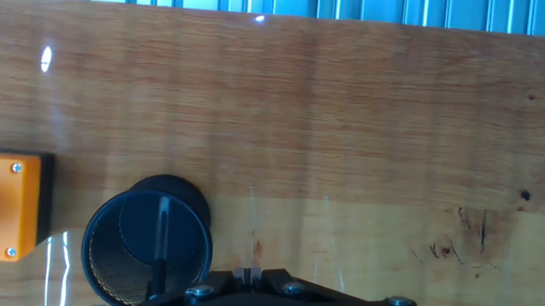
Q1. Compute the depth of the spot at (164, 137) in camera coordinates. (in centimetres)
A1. 41.1 centimetres

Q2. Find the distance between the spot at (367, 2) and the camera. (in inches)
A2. 16.6 inches

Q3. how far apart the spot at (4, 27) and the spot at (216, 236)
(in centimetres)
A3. 25.0 centimetres

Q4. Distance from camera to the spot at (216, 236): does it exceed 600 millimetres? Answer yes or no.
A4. no

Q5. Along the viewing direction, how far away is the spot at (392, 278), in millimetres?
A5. 439 millimetres

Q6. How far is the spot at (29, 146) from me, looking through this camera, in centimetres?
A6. 40.2 centimetres

